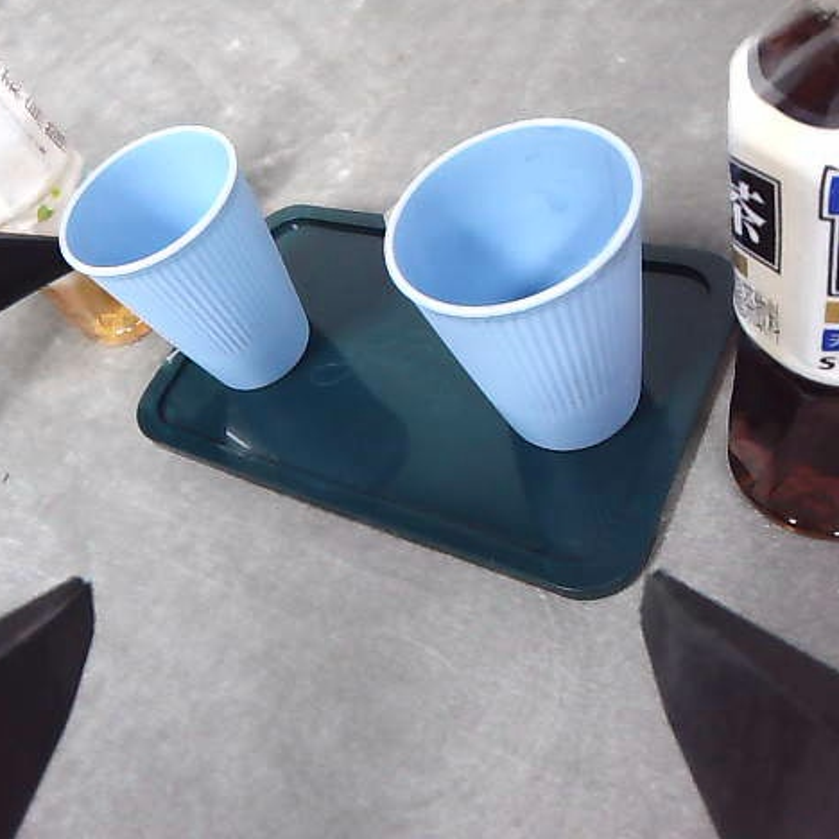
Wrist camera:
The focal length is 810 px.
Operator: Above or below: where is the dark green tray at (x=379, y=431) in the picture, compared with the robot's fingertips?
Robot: The dark green tray at (x=379, y=431) appears above the robot's fingertips in the picture.
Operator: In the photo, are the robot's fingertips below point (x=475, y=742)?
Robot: No.
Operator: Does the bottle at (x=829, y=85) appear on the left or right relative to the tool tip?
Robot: Easy: right.
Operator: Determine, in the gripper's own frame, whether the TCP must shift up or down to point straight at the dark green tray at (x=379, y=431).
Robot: The gripper should go down.
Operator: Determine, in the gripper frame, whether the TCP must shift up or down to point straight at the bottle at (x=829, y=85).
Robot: It's up.
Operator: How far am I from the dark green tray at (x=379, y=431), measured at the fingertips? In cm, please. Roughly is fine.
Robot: Looks like 24 cm.
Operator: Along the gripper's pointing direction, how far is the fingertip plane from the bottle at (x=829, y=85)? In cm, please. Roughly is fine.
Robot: The bottle at (x=829, y=85): 6 cm.
